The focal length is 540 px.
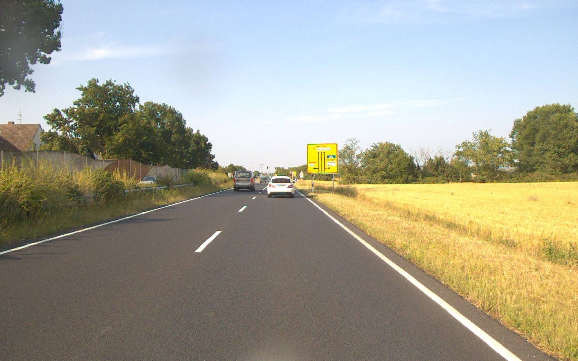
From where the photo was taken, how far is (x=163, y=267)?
9005 millimetres

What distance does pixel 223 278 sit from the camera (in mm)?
8112

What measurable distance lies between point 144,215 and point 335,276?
45.0 ft

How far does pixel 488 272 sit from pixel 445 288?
1.73 metres

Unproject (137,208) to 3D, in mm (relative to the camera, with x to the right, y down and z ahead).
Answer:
(-6587, 1159, 23672)

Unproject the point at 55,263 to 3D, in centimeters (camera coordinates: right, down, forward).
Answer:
(-404, 136, 942)

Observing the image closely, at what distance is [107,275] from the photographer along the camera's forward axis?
8.23 metres

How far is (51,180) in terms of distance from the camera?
1597cm

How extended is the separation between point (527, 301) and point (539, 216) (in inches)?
714

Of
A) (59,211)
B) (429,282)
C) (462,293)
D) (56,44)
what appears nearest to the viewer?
(462,293)

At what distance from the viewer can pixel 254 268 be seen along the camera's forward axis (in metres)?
9.12

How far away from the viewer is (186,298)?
676 centimetres

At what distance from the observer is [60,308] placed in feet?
20.5

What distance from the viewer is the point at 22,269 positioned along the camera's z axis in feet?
28.3

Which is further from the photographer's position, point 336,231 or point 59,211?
point 59,211

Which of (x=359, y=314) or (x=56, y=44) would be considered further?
(x=56, y=44)

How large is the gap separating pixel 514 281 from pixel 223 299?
170 inches

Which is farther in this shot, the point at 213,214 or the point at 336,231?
the point at 213,214

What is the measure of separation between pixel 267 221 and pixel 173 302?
11809 mm

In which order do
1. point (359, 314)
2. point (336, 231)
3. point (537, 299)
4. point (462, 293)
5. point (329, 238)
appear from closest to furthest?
point (359, 314) < point (537, 299) < point (462, 293) < point (329, 238) < point (336, 231)

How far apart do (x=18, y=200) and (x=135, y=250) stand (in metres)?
5.33

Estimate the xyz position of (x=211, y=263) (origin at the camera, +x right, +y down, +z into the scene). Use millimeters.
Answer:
(-1360, 1389, 9584)

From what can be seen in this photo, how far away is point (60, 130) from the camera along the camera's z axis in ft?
211
